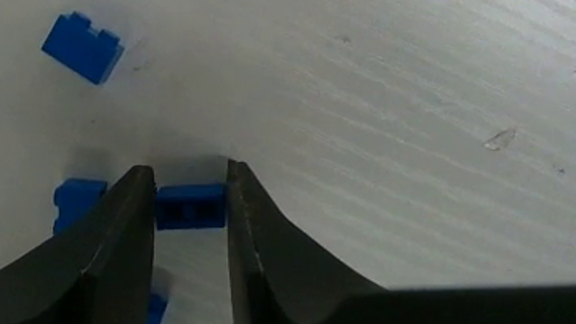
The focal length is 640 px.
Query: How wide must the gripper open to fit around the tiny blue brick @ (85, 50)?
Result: 1.1 cm
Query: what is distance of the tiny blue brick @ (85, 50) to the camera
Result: 14.8 cm
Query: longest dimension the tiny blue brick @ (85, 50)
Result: 1.7 cm
